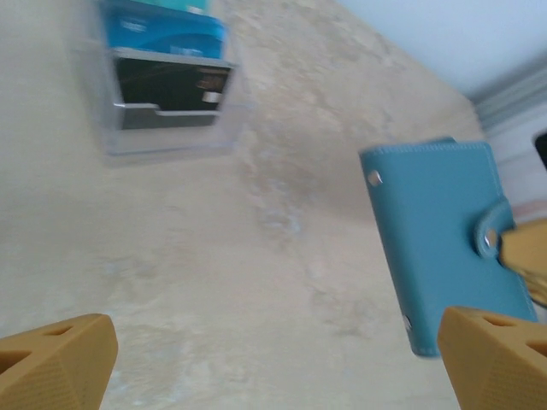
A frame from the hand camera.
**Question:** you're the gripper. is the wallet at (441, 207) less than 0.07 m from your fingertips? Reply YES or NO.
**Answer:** NO

